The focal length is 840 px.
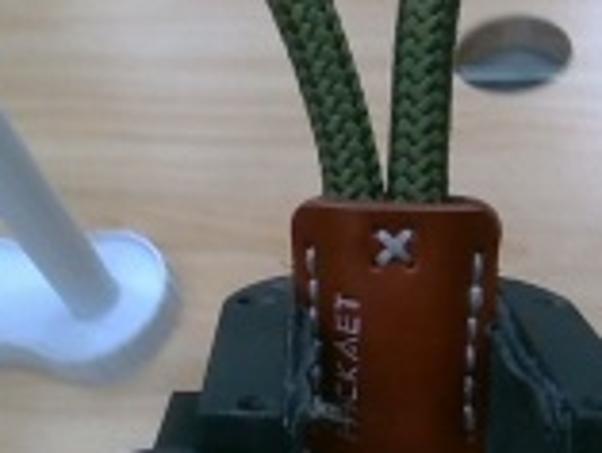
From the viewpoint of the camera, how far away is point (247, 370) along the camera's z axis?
7.8 cm

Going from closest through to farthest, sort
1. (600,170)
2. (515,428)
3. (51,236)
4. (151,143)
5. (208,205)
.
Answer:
(515,428)
(51,236)
(600,170)
(208,205)
(151,143)

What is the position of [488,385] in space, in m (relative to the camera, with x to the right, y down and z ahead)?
(0.020, 0.017, 0.087)

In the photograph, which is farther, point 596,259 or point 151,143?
point 151,143

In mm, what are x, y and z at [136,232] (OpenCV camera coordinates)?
(-66, 3, 340)

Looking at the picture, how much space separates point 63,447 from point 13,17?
26.8 centimetres

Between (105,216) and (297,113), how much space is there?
0.302ft

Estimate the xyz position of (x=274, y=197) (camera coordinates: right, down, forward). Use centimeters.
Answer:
(-1.0, -1.1, 33.6)

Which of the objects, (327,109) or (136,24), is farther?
(136,24)

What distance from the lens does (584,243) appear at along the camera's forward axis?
0.29 m

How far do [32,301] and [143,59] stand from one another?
149mm

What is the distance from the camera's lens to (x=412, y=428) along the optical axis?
0.09 meters

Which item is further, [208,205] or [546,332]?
[208,205]

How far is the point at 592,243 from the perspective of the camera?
11.36 inches

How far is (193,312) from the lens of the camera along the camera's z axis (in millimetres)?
308

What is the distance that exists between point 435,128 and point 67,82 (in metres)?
0.35

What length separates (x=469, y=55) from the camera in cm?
37.5

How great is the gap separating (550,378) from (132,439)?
226mm

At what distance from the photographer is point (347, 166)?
0.301 ft

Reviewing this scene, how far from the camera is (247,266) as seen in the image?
0.32 meters

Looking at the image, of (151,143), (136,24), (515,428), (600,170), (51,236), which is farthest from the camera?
(136,24)

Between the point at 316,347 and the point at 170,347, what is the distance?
221 millimetres

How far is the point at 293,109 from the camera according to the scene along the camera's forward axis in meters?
0.37
